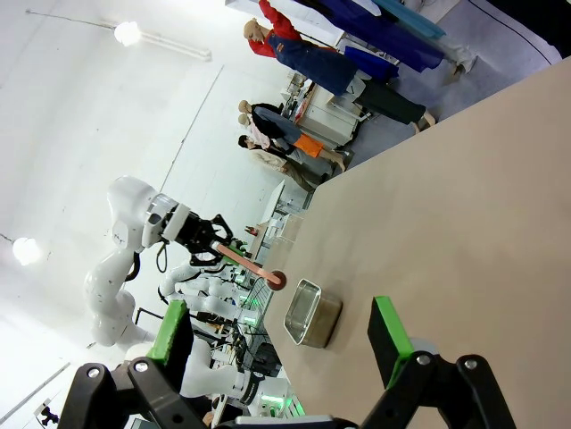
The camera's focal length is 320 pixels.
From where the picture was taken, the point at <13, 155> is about 3.5 m away.
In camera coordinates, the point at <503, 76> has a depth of 1.5 m.
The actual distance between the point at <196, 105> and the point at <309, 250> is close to 4.1 m.
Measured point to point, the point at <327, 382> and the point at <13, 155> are 5.2 m apart.
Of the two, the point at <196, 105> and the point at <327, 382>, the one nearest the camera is the point at <327, 382>.
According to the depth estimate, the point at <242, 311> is 2.2 m from the camera.
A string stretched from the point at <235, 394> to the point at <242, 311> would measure 1.2 m.
